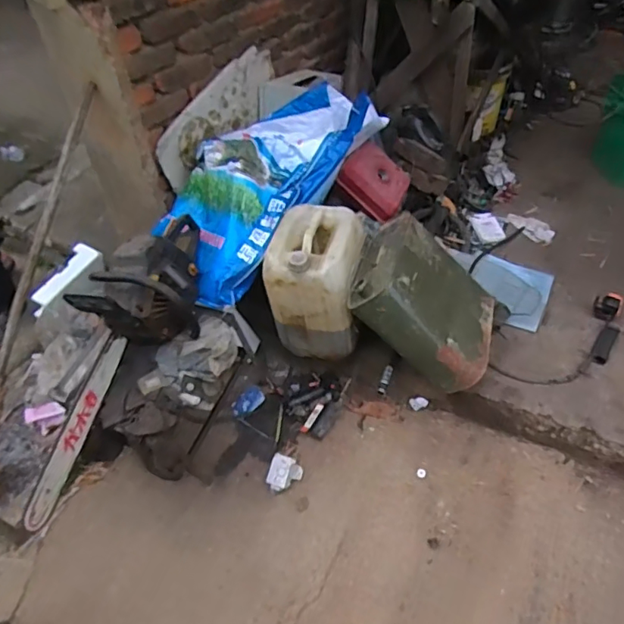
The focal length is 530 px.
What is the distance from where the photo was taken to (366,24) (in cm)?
186.8

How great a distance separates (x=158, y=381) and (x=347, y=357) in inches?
22.02

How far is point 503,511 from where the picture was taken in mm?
1358

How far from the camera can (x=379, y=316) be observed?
1.26 meters

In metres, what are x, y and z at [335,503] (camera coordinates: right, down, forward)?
(0.065, 0.526, 1.443)

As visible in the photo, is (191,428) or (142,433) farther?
(191,428)

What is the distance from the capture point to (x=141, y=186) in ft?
5.33

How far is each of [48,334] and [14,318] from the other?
0.26 meters

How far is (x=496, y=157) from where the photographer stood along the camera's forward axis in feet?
7.42

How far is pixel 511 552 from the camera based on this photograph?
1.29 m

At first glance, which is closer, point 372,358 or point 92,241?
point 372,358

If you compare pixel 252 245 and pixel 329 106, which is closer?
pixel 252 245

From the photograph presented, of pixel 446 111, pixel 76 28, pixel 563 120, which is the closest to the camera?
pixel 76 28

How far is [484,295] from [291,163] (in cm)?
68.8

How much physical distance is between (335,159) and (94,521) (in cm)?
127.7

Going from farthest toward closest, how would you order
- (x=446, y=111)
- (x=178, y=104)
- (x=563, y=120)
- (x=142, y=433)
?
1. (x=563, y=120)
2. (x=446, y=111)
3. (x=178, y=104)
4. (x=142, y=433)

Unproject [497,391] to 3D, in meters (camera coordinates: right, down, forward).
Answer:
(0.510, 0.219, 1.447)

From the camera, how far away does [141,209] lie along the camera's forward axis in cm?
168.8

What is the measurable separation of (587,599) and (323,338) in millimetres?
874

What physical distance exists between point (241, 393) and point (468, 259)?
88.3cm

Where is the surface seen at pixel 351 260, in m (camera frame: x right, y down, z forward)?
(0.102, -0.133, 1.350)

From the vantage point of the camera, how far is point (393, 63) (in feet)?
6.29

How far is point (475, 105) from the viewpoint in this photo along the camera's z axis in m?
2.07
